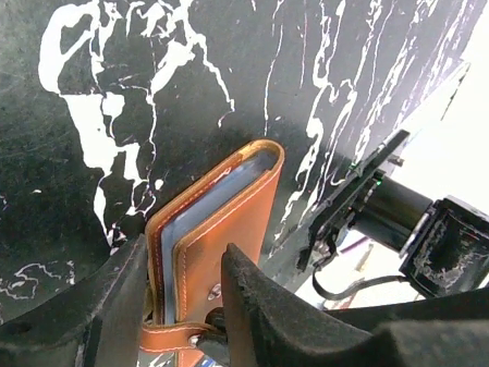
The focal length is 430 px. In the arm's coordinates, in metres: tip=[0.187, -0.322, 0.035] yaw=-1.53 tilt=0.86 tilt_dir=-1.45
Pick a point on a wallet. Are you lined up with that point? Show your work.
Wallet: pixel (224, 208)
Going straight down, the gripper lands at: (143, 219)
Error right in the image ≈ 0.029 m
Error up in the image ≈ -0.006 m, ignoring height (the point only appears above the landing spot because of the viewpoint)
Image right, in the arm's axes = (cos(yaw), sin(yaw)) = (cos(-1.53), sin(-1.53)) = (0.041, -0.999)
Image up, in the arm's axes = (-sin(yaw), cos(yaw)) = (0.999, 0.041)
Move = error right × image right + error up × image up = 0.029 × (0.041, -0.999) + (-0.006) × (0.999, 0.041) = (-0.005, -0.029) m
Target = tip + move = (0.187, -0.322) + (-0.005, -0.029) = (0.182, -0.351) m
Length of the move = √((-0.005)² + (-0.029)²) = 0.029 m
Lined up (within 0.02 m)? 0.029 ≥ 0.02, so no
